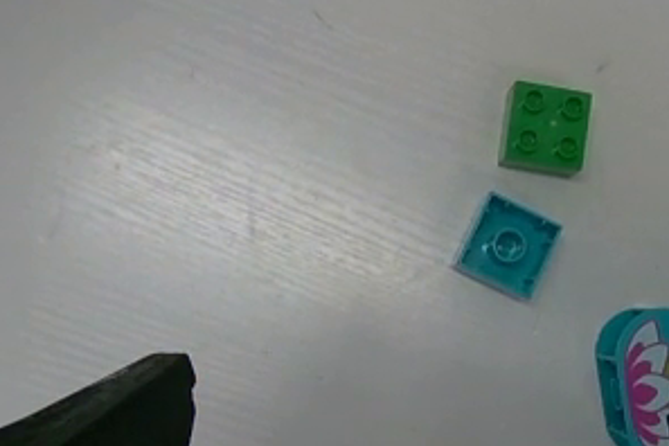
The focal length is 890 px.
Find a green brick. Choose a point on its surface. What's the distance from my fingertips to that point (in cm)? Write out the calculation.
Where the fingertips would meet: pixel (425, 382), depth ≈ 14.9 cm
Green brick: pixel (548, 125), depth ≈ 34.8 cm
Ahead = object depth - fingertip depth = 34.8 - 14.9 = 19.9 cm
Right of the fingertips ≈ 4.0 cm
Down from the fingertips ≈ -7.9 cm
Distance = sqrt(ahead^2 + right^2 + down^2) = sqrt(19.9^2 + 4.0^2 + (-7.9)^2) = 21.8 cm
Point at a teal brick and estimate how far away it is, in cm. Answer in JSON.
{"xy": [510, 244], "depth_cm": 34.8}
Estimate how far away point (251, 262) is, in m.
0.350
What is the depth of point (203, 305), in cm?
34.7
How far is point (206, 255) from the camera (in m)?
0.348
